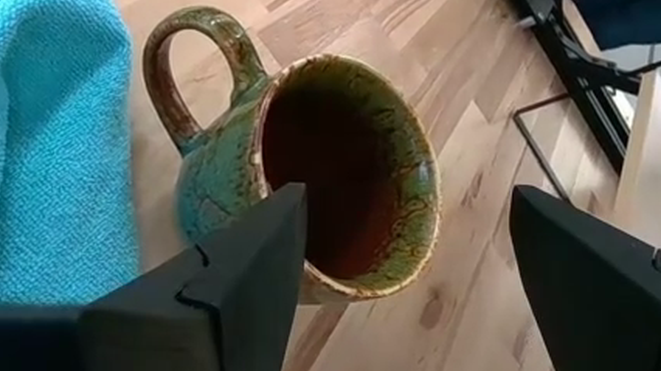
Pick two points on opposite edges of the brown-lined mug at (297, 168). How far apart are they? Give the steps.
Real size ≈ 14.0 cm
Edge pixels: (160, 118), (438, 221)
Apparent size = sqrt((438 - 160)^2 + (221 - 118)^2) = 296 px
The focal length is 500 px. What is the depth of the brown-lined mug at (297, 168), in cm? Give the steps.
Distance from the camera = focal length * real size / apparent size = 500 * 14.0 / 296 = 23.6 cm
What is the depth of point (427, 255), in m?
0.218
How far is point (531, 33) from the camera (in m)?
0.648
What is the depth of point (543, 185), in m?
0.556
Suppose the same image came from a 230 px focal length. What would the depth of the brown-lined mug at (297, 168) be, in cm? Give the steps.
Distance from the camera = focal length * real size / apparent size = 230 * 14.0 / 296 = 10.9 cm
